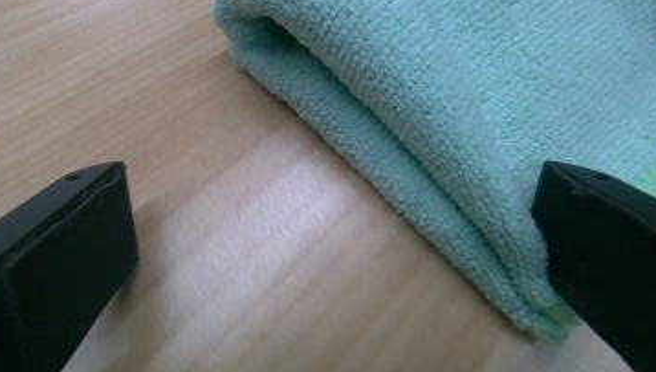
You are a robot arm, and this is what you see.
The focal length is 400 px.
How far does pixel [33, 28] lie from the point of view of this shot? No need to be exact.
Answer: 0.12 m
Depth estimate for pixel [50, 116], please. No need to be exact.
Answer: 0.10 m
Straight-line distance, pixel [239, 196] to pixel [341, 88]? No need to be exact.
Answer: 0.04 m
